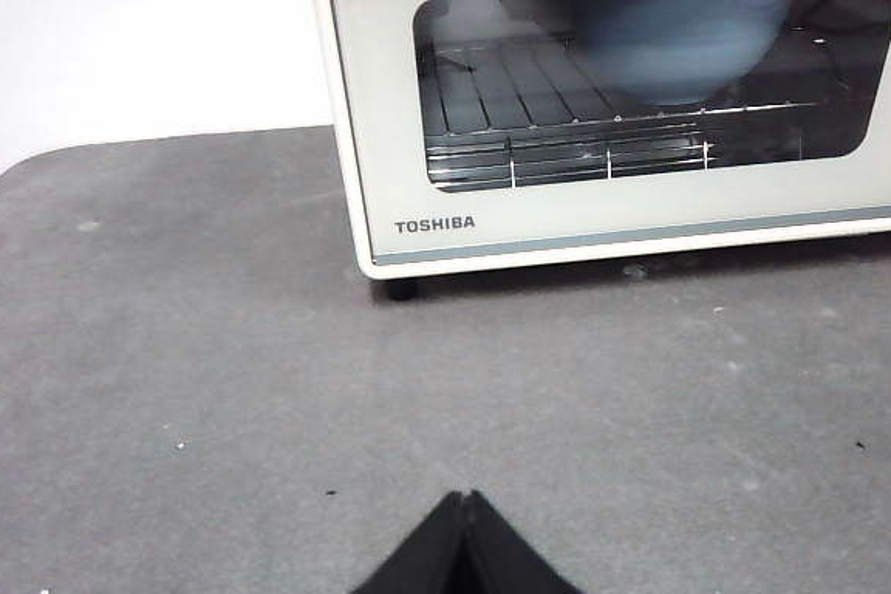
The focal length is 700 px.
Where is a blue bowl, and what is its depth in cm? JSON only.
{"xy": [675, 45], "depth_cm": 32.7}
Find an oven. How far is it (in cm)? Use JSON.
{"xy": [638, 126], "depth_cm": 34.8}
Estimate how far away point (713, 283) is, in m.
0.403
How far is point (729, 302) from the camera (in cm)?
38.5
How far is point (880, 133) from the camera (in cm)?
35.3
